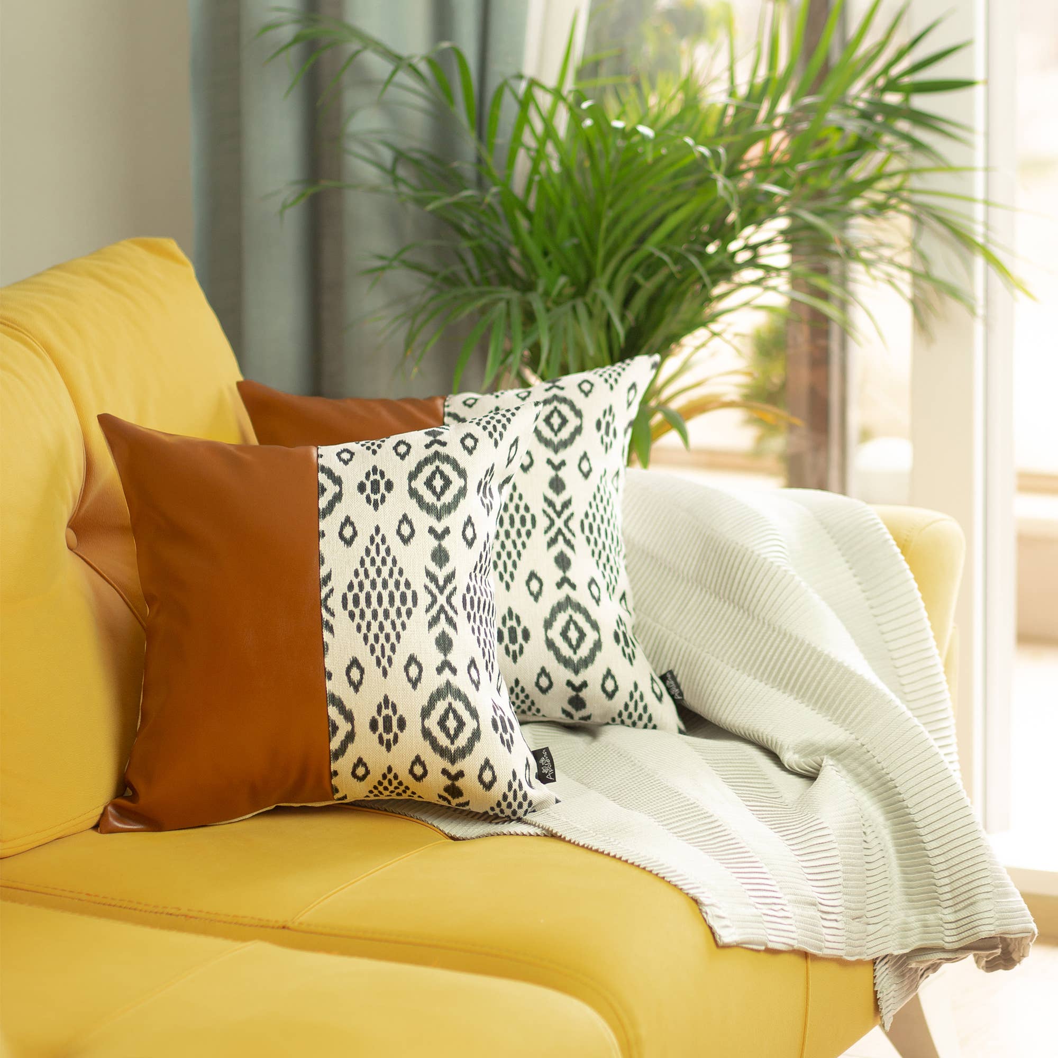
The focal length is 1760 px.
From where the picture was taken, the ikat patterned pillow located at [321, 624] is about 1.8 m away.
Between the ikat patterned pillow located at [321, 624] and the white knitted throw blanket located at [785, 740], the distance is 0.6 m.
